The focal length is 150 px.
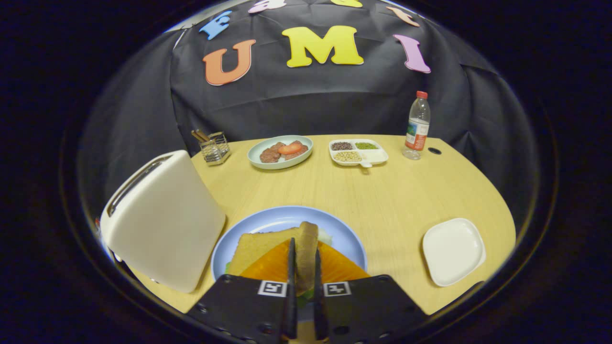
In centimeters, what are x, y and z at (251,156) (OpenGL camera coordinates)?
(-18.1, 6.6, -44.4)

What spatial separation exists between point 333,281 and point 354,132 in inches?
29.19

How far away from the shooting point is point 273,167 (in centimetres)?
38.2

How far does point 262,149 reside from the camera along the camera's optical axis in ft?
1.656

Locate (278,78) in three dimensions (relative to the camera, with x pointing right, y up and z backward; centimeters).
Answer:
(-15.0, 51.7, -56.4)

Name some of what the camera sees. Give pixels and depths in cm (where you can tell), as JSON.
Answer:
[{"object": "blue plate", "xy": [267, 219], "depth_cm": 23.0}, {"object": "small white tray", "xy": [453, 251]}, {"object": "wooden table", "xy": [392, 191], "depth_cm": 28.8}, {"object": "white toaster", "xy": [163, 219]}, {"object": "wire holder", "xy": [214, 147]}, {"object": "water bottle", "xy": [417, 126]}]

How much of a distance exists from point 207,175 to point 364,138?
0.577 metres

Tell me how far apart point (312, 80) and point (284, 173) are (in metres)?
0.531

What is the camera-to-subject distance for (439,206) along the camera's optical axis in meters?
0.227

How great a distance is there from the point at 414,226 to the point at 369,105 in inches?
25.48

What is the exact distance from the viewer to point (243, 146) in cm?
58.0

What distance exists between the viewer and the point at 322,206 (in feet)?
0.907

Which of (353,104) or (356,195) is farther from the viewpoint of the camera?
(353,104)

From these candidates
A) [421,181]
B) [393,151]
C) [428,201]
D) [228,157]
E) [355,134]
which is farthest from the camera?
[355,134]

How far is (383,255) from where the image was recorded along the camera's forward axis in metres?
0.172

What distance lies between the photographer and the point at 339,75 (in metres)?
0.549

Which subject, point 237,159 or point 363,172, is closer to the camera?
point 363,172

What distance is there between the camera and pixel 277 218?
0.234m
